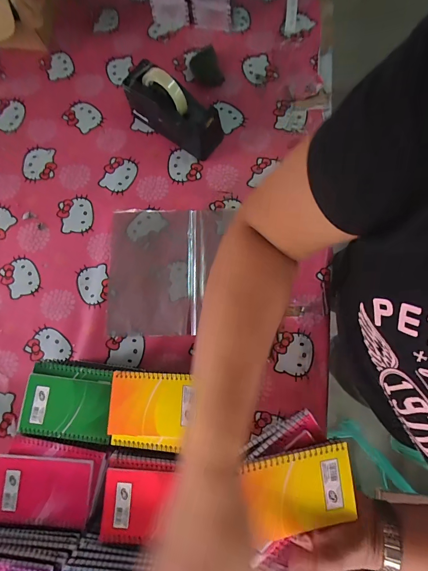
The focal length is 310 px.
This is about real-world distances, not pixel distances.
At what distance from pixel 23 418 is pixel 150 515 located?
0.722 ft

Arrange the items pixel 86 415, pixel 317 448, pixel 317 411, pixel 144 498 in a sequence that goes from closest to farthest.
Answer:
1. pixel 317 448
2. pixel 144 498
3. pixel 86 415
4. pixel 317 411

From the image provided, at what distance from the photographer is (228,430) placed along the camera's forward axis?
25.4cm

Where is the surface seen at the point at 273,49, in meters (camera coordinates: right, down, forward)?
(0.135, -0.532, 0.707)

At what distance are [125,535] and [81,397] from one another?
0.180 m

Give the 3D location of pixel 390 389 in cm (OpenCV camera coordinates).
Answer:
(15.3, 9.0, 27.2)

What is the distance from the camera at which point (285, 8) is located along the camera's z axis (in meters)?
0.750

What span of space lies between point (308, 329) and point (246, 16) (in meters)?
0.720

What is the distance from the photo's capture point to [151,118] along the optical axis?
0.643m

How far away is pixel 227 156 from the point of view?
26.34 inches

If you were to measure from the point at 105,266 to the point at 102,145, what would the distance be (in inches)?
10.86

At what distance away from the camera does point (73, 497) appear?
0.425 metres

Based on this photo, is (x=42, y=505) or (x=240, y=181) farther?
(x=240, y=181)

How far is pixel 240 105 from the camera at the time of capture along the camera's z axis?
684mm

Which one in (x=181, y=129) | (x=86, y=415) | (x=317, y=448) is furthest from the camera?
(x=181, y=129)

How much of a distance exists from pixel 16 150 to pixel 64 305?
364 mm

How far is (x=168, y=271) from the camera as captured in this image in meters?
0.631

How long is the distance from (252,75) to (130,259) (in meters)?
0.494

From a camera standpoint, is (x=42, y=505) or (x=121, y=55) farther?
(x=121, y=55)

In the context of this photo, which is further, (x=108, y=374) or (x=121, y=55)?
(x=121, y=55)

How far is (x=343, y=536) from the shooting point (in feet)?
1.066

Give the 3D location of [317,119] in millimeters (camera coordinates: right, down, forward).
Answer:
(229, -367, 694)

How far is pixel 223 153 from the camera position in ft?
2.206
